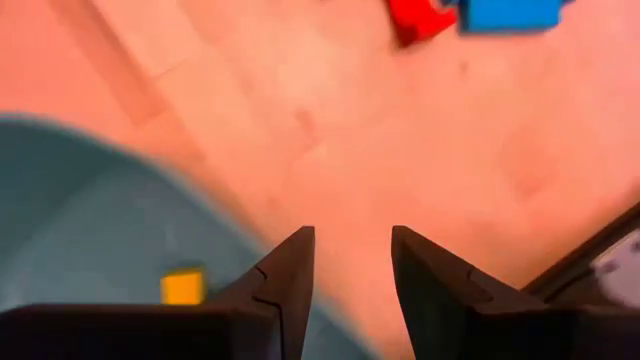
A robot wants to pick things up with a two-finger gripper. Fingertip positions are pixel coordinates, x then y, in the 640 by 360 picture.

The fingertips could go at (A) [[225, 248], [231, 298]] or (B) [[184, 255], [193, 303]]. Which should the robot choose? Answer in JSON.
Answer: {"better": "B", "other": "misses"}

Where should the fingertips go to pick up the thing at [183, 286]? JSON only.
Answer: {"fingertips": [[181, 254], [189, 305]]}

